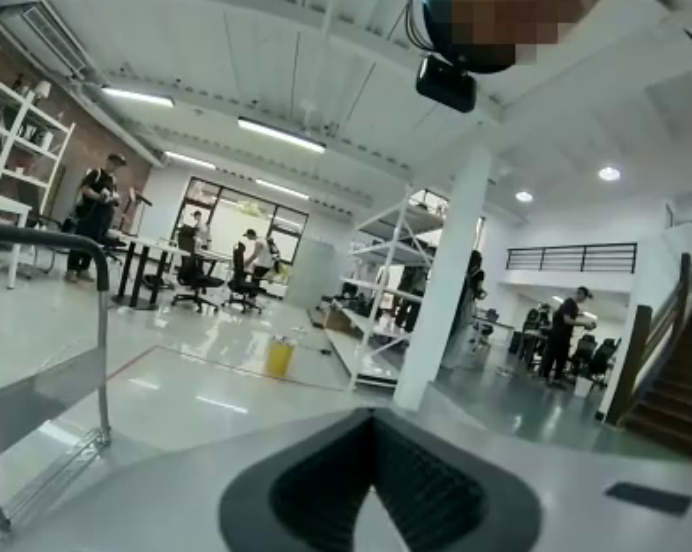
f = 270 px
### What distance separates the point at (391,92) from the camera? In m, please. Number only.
2.31

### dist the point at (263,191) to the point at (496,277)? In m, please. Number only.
6.21

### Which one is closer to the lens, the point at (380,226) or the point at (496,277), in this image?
point at (380,226)

